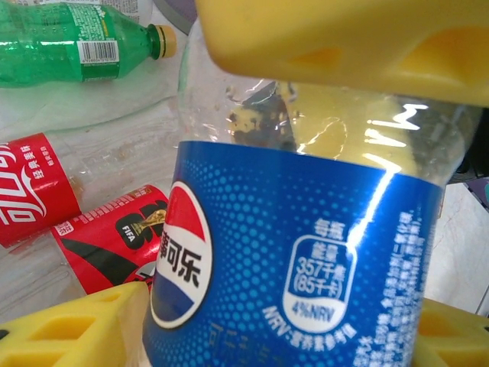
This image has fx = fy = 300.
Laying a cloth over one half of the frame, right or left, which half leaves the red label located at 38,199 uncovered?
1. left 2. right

2

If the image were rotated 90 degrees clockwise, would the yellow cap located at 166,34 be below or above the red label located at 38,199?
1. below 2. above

1

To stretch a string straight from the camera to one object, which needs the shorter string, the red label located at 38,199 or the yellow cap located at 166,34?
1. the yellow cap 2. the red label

2

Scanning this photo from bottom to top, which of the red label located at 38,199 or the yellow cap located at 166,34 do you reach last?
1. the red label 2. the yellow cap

2

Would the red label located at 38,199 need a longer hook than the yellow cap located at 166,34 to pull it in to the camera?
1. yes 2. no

2

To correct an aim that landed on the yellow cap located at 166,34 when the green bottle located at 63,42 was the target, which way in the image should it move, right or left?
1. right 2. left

2

